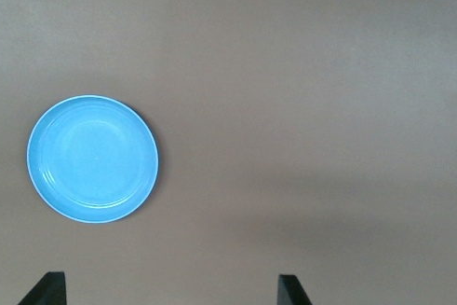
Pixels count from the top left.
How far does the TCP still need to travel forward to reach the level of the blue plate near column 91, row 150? about 40.6 centimetres
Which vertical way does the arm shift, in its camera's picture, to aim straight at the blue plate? up
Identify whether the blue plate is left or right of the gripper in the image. left
